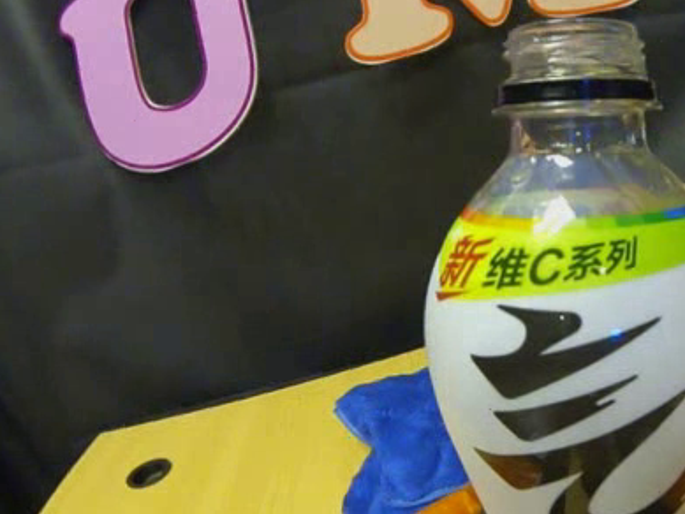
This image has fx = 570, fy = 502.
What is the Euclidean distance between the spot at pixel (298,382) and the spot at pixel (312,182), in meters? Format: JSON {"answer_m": 0.324}
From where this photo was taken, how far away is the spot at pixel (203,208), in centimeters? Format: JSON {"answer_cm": 77.7}
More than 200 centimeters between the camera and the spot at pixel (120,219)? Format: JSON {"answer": false}
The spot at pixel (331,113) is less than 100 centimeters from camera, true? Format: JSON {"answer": true}
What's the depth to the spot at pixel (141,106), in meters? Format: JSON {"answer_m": 0.765}
